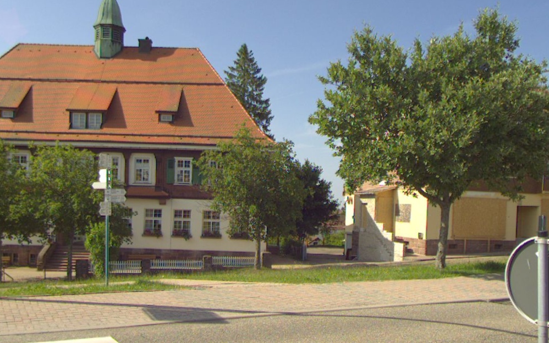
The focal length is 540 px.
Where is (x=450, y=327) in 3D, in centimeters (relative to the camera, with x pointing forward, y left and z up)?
(757, -243, -209)

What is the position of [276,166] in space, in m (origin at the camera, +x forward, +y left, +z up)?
(30.88, -0.12, 0.26)

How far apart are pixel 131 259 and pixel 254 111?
39.4 m

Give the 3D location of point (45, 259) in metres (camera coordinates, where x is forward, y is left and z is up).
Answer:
(35.93, 15.72, -5.78)

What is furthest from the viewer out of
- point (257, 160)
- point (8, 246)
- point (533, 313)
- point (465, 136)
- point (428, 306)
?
point (8, 246)

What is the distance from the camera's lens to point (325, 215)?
68.0m

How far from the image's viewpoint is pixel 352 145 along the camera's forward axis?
1610cm

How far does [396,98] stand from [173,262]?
21.7 metres

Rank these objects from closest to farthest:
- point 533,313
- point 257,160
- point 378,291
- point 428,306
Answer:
point 533,313 < point 428,306 < point 378,291 < point 257,160

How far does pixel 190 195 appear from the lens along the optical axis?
38.4 metres

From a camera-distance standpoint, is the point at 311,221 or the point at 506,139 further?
the point at 311,221

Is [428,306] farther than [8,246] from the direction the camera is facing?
No

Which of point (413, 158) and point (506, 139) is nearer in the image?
point (413, 158)

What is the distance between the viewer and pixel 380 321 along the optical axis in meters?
8.05

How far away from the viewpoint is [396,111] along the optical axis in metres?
14.1

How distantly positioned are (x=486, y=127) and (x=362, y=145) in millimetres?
3387

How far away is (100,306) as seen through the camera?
798cm

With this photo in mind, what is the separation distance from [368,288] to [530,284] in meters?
7.15

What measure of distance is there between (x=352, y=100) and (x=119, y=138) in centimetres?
2763

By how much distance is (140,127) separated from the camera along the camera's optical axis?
129ft

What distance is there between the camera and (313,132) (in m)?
15.4

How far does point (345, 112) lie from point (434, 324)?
752cm

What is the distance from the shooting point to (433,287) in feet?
37.9
